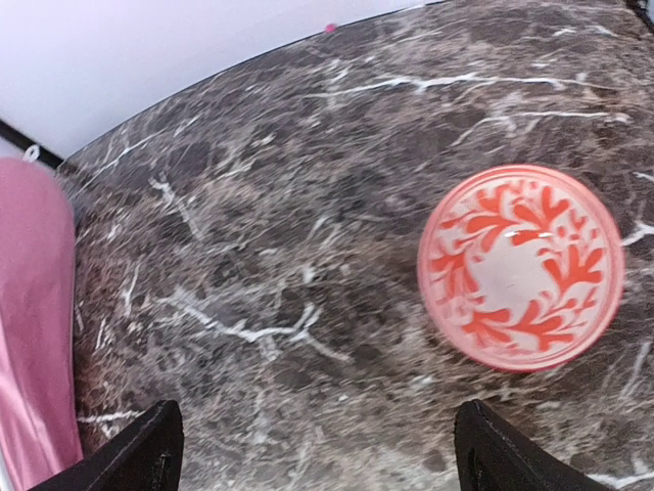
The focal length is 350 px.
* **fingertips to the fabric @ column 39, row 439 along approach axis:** 8 cm.
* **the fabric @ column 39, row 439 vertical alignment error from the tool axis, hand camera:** 22 cm down.
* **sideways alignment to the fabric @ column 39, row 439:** 31 cm to the left.
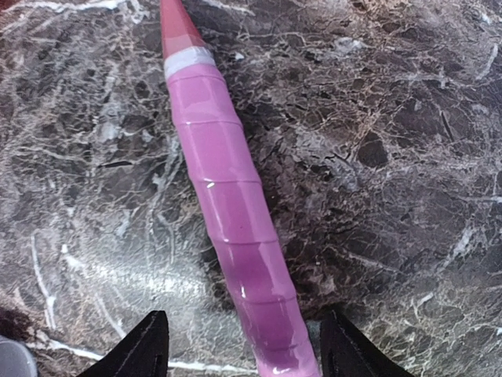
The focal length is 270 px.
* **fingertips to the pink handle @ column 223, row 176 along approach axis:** 3 cm.
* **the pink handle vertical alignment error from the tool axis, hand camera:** 5 cm up.
